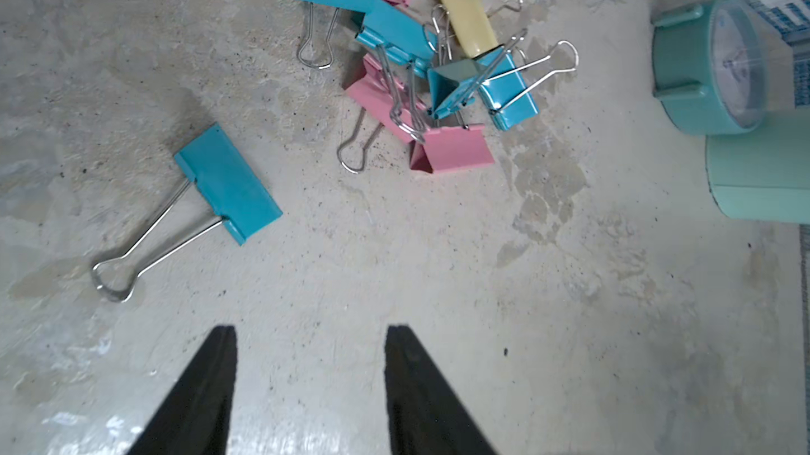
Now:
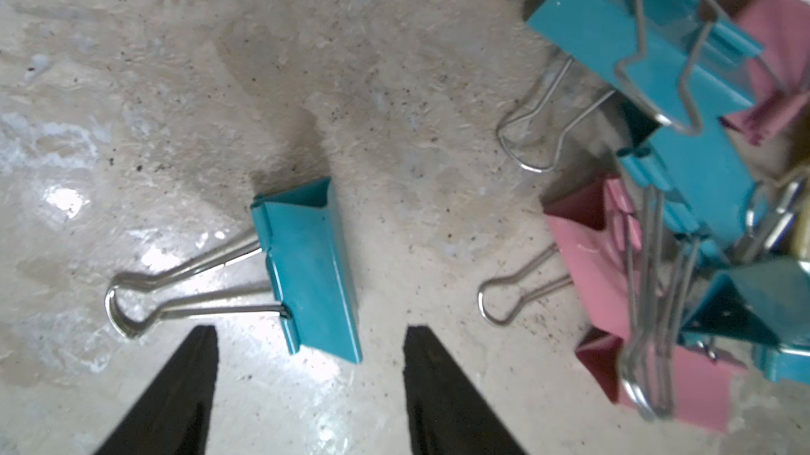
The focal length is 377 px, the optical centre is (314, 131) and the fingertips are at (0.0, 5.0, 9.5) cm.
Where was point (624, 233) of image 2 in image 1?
[390, 83]
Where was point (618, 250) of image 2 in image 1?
[393, 94]
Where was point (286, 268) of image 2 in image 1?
[214, 190]
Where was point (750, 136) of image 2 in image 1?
[403, 3]
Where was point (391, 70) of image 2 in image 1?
[222, 46]
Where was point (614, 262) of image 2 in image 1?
[396, 102]
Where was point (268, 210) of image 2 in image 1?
[186, 156]
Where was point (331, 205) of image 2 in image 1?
[225, 138]
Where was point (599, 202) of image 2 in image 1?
[365, 70]
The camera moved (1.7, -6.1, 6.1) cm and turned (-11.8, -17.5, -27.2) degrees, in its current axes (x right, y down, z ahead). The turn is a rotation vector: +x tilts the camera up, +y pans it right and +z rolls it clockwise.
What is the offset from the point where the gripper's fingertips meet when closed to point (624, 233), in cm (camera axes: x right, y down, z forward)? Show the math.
Same point in image 1: (390, 83)
Lens distortion: small
With the camera's turn undone = (390, 83) rotated by (11.8, 17.5, 27.2) degrees = (561, 70)
Shift in y = 70 - 233 = -163 px
Pixels from centre = 70 - 131 = -61 px
Depth = (focal length · move down - pixels from centre · move ahead) / shift = (377 · (-6.1) - (-61) · 6.1) / (-163) = (-2299.7 - (-372.1)) / (-163) = -1927.6 / (-163) = 11.8 cm
Right of the camera ≈ 9.8 cm
Down from the camera ≈ 3.0 cm
Offset = (right, down, depth) - fingertips = (9.8, 3.0, 11.8) - (0.0, 5.0, 9.5) = (9.8, -2.0, 2.3) cm
Between the fingers? no
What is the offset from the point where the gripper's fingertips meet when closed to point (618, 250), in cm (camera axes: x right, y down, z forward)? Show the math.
Same point in image 1: (393, 94)
Lens distortion: small
With the camera's turn undone = (393, 94) rotated by (11.8, 17.5, 27.2) degrees = (557, 83)
Shift in y = 83 - 250 = -167 px
Pixels from centre = 83 - 131 = -48 px
Depth = (focal length · move down - pixels from centre · move ahead) / shift = (377 · (-6.1) - (-48) · 6.1) / (-167) = (-2299.7 - (-292.8)) / (-167) = -2006.9 / (-167) = 12.0 cm
Right of the camera ≈ 9.8 cm
Down from the camera ≈ 3.6 cm
Offset = (right, down, depth) - fingertips = (9.8, 3.6, 12.0) - (0.0, 5.0, 9.5) = (9.8, -1.4, 2.5) cm
Between the fingers? no
